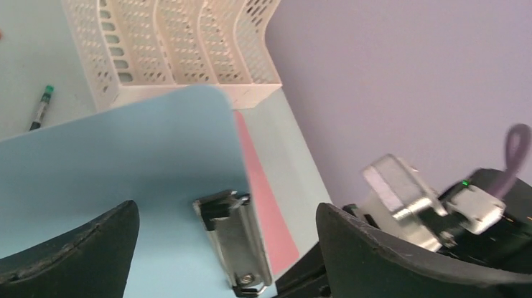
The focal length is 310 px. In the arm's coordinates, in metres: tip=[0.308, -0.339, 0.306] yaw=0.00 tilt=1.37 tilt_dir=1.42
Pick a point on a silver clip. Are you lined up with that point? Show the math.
Silver clip: pixel (224, 209)
Going straight down, the gripper lands at: (214, 214)
Offset right in the image ~ 0.004 m
Offset up in the image ~ 0.003 m
Image right, in the arm's axes = (cos(yaw), sin(yaw)) = (cos(0.00), sin(0.00)) = (1.000, 0.000)
Image up, in the arm's axes = (-sin(yaw), cos(yaw)) = (0.000, 1.000)
Move = offset right * image right + offset up * image up = 0.004 * (1.000, 0.000) + 0.003 * (0.000, 1.000) = (0.004, 0.003) m
Target = tip + move = (0.308, -0.339) + (0.004, 0.003) = (0.312, -0.336) m
Length of the move = sqrt(0.004**2 + 0.003**2) = 0.005 m
Lined up (within 0.02 m)? 0.005 < 0.02, so yes
